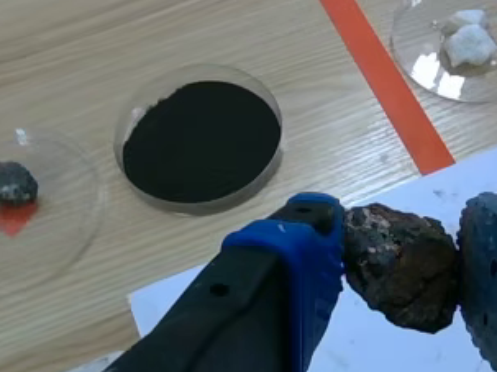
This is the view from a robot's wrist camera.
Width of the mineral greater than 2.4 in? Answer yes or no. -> No
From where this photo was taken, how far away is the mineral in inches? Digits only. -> 5.6
